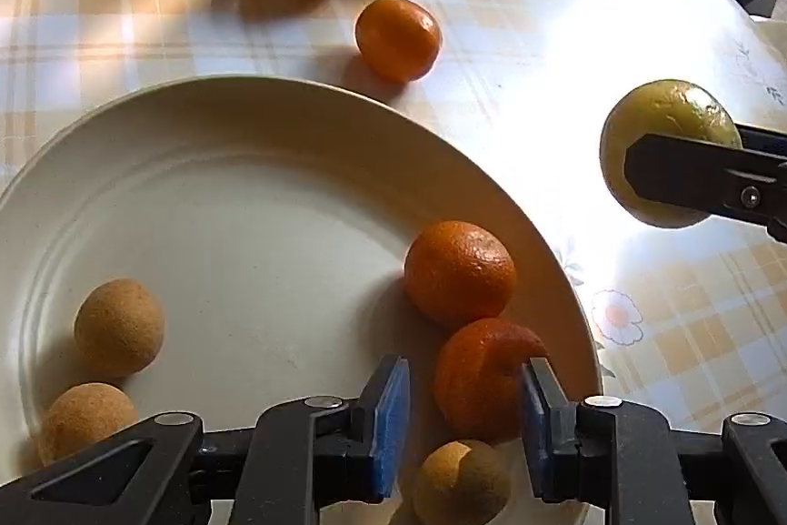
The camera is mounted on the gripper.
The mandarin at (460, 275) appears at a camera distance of 0.22 m.
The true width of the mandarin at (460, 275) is 0.04 m.
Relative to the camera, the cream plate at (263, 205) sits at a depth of 0.23 m.
